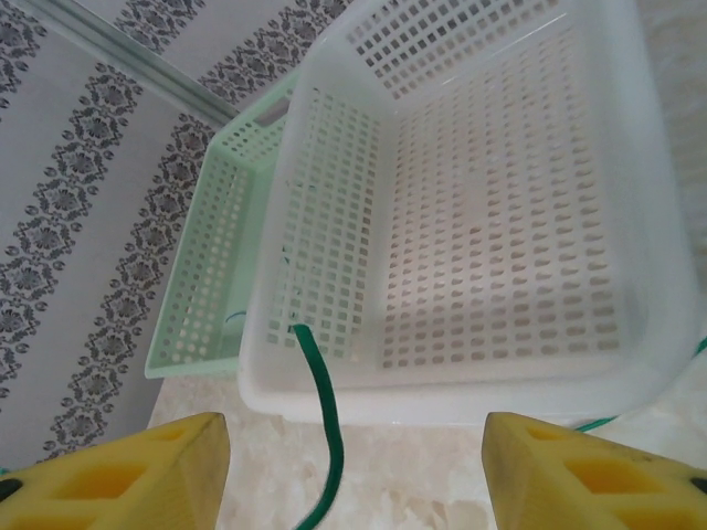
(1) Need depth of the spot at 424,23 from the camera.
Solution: About 370 mm
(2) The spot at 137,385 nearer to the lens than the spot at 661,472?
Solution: No
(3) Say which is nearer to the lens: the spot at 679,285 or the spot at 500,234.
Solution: The spot at 679,285
